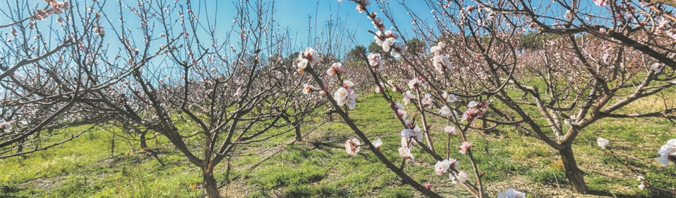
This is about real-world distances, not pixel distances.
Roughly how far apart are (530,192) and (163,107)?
5.52 meters

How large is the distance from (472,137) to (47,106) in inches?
330

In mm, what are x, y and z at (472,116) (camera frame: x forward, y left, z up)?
(1923, -871, -112)

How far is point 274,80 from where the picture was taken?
6113 millimetres

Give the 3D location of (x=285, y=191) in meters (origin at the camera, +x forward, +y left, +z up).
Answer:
(5.15, 0.91, -1.60)

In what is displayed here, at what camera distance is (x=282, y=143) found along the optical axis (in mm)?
8742

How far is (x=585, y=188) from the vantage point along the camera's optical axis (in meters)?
4.11

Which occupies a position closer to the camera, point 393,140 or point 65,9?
point 65,9

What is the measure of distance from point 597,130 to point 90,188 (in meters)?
12.1

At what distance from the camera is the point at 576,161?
559 cm

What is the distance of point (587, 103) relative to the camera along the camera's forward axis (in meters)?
3.17

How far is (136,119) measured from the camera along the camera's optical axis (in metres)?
3.48

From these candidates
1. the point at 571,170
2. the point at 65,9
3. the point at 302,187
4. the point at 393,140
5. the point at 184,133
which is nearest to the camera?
the point at 65,9

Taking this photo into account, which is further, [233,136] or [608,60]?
[233,136]

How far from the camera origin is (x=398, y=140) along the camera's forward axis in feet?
27.2

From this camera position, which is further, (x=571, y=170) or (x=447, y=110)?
(x=571, y=170)

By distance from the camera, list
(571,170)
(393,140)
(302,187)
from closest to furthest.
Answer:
(571,170) → (302,187) → (393,140)

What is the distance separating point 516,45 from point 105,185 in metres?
8.76

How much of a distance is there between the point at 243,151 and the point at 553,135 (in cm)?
817

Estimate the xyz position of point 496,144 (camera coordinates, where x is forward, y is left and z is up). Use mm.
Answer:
(7055, -3748, -1079)

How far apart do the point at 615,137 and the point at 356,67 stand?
1682cm

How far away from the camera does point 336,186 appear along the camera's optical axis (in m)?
5.17

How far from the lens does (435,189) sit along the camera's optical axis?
4773 mm
